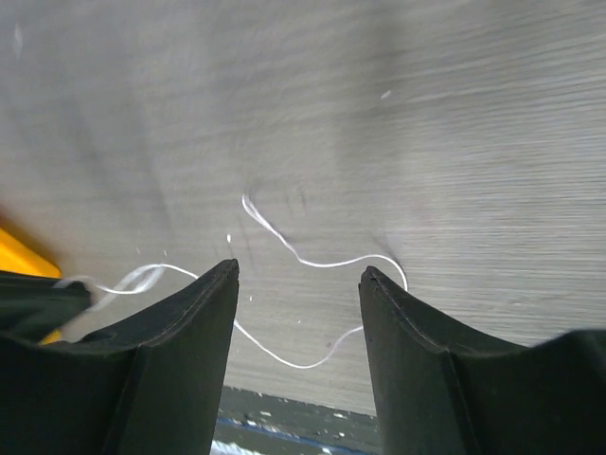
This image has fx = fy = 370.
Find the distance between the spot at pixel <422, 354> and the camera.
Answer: 2.8 inches
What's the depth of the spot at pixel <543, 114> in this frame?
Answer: 7.8 inches
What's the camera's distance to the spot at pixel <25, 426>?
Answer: 1.6 inches
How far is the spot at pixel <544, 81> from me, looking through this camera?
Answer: 7.6 inches
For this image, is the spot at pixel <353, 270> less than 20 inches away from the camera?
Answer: Yes
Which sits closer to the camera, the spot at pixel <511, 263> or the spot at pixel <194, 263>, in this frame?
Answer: The spot at pixel <511, 263>
